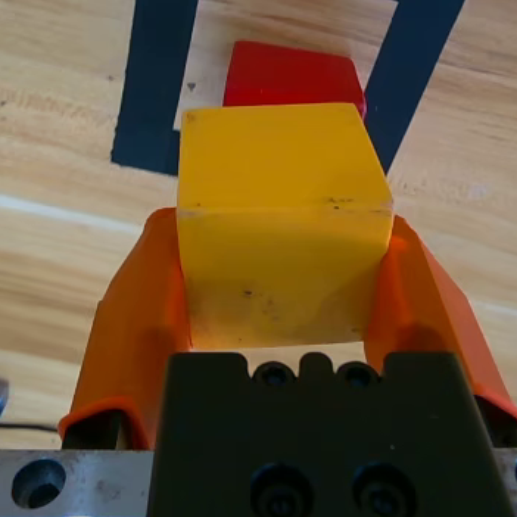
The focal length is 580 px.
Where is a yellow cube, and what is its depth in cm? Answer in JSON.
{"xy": [280, 220], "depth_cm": 11.2}
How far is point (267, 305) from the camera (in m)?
0.13
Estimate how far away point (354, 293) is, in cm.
12.6
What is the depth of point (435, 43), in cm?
19.0
